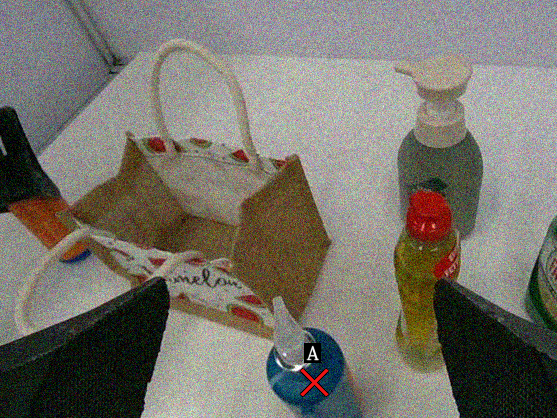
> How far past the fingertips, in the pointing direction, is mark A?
0.9 inches
